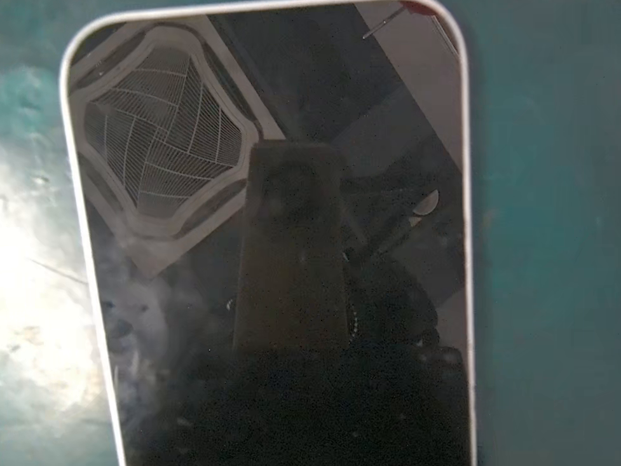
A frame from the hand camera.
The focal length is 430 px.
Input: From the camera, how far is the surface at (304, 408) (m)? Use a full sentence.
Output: From the lens, the surface at (304, 408) is about 0.083 metres away.
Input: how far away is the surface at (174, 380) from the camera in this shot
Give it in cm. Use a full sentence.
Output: The camera is separated from the surface at (174, 380) by 8.1 centimetres.
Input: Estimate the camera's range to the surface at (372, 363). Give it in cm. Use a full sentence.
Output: The surface at (372, 363) sits 8.3 centimetres from the camera.
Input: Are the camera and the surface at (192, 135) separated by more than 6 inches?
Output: no
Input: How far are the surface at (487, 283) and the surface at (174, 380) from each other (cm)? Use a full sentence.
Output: The vector from the surface at (487, 283) to the surface at (174, 380) has a length of 7.0 centimetres.
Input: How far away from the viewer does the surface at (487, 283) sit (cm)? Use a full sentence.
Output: The surface at (487, 283) sits 9.6 centimetres from the camera.
